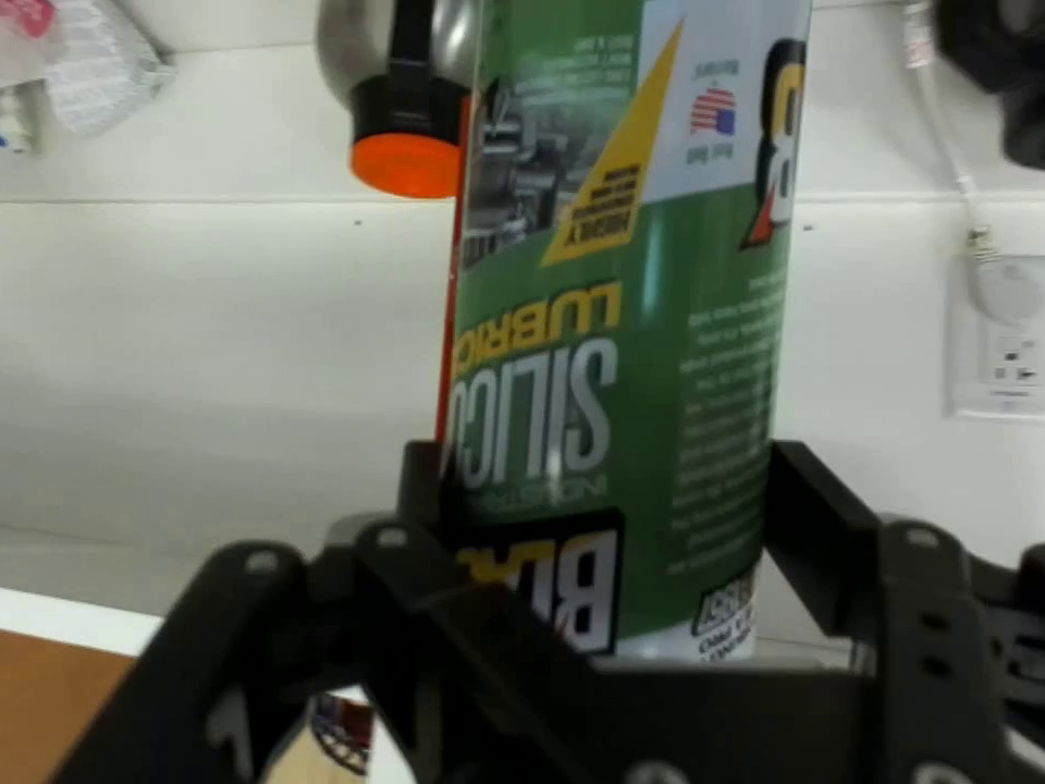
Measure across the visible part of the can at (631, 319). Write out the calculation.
Actual span ≈ 5.5 cm
Opposite edges: (456, 304), (779, 333)
Apparent span = √((779 − 456)² + (333 − 304)²) = 324 px
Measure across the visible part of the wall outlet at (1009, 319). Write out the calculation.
Actual span ≈ 11.4 cm
Opposite edges: (1007, 420), (1011, 256)
Apparent span = √((1011 − 1007)² + (420 − 256)²) = 164 px
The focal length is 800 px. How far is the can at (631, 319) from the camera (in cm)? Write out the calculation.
Distance from the camera = focal length × actual span ÷ apparent span = 800 × 5.5 ÷ 324 = 13.6 cm
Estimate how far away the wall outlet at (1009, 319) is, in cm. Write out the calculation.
Distance from the camera = focal length × actual span ÷ apparent span = 800 × 11.4 ÷ 164 = 55.6 cm
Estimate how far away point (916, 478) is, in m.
0.54
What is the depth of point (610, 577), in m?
0.13
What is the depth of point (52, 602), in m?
0.38
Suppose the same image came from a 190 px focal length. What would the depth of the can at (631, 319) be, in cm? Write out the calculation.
Distance from the camera = focal length × actual span ÷ apparent span = 190 × 5.5 ÷ 324 = 3.2 cm
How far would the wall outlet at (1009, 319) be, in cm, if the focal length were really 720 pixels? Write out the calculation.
Distance from the camera = focal length × actual span ÷ apparent span = 720 × 11.4 ÷ 164 = 50.0 cm
